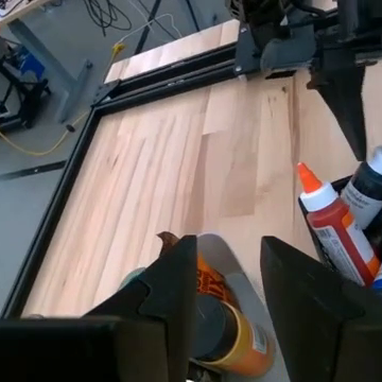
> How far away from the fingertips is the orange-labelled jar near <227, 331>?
15.1 cm
